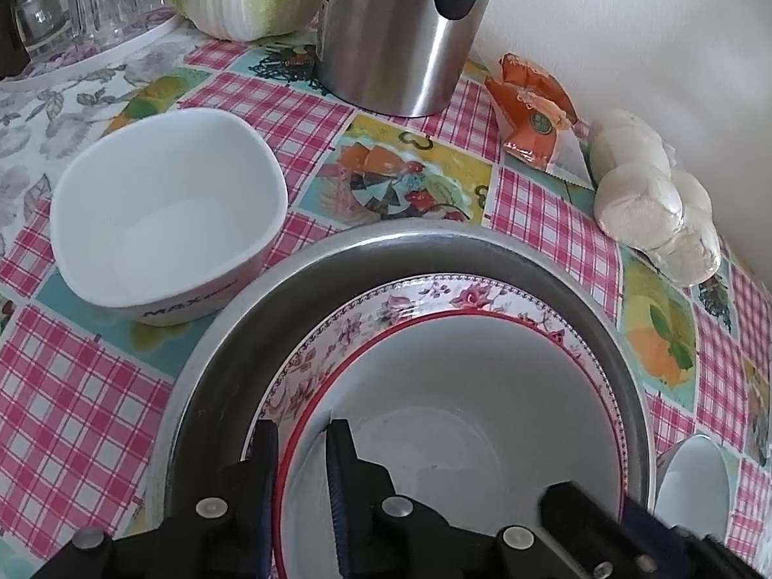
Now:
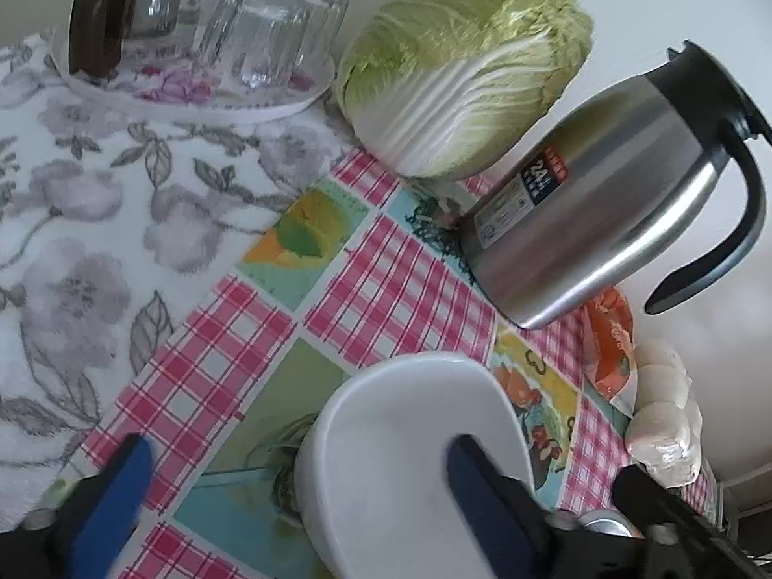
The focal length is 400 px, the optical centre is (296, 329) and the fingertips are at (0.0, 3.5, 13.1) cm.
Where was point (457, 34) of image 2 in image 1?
out of view
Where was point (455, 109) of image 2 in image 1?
out of view
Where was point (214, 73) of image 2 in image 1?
[100, 38]
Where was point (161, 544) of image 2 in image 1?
[26, 319]
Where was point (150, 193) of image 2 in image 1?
[47, 124]
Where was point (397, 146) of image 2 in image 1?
[216, 21]
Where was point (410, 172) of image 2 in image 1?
[244, 35]
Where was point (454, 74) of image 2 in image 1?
out of view
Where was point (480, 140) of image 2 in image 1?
out of view
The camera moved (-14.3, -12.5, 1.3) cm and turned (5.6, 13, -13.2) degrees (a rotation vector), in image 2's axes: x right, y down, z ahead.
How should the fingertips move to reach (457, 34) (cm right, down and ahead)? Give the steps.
Same point in image 1: out of view, so can't triangulate
Depth by eye ~ 17.5 cm
Right of the camera ~ 9.6 cm
Down from the camera ~ -17.6 cm
Offset = (right, down, depth) - fingertips = (9.6, -17.6, 17.5) - (0.0, 3.5, 13.1) = (9.6, -21.1, 4.4) cm
Is that point where the fingertips would close? no
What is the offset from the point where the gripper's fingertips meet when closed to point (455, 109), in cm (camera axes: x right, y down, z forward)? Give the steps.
Same point in image 1: out of view, so can't triangulate
Depth by eye ~ 21.6 cm
Right of the camera ~ 10.3 cm
Down from the camera ~ -14.3 cm
Offset = (right, down, depth) - fingertips = (10.3, -14.3, 21.6) - (0.0, 3.5, 13.1) = (10.3, -17.8, 8.5) cm
Is that point where the fingertips would close? no
